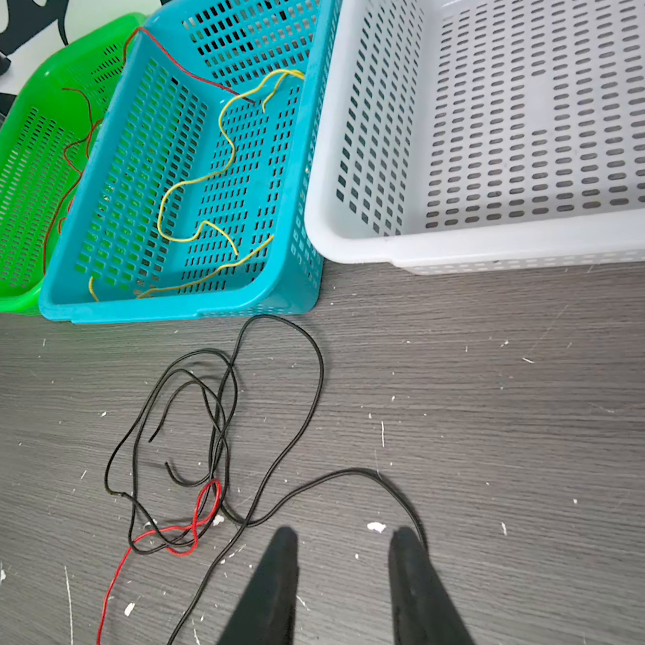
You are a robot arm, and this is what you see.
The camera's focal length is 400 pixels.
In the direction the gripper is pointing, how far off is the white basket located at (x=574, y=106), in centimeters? around 27.6 centimeters
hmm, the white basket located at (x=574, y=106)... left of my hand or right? right
